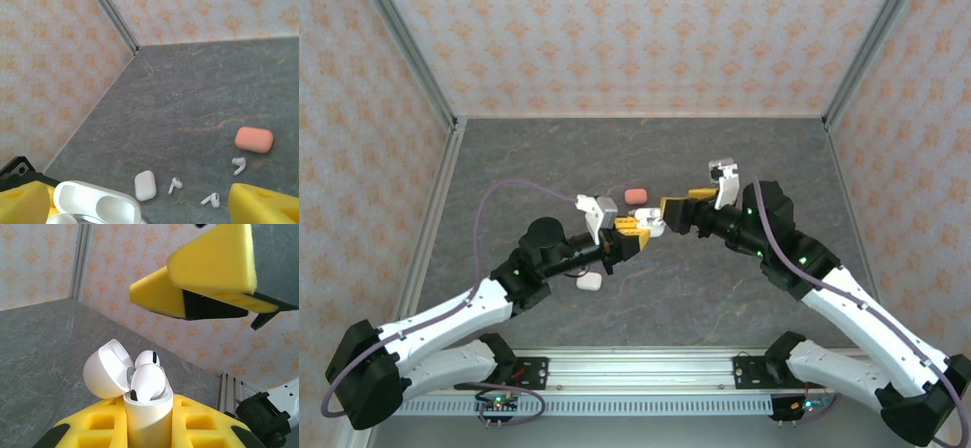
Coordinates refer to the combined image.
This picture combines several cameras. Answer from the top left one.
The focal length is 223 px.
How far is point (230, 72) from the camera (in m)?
0.55
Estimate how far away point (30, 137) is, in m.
0.73
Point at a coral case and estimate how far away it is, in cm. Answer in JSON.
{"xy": [253, 139], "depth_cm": 39.0}
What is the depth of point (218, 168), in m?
0.41
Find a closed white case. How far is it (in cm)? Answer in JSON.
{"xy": [145, 185], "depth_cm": 44.8}
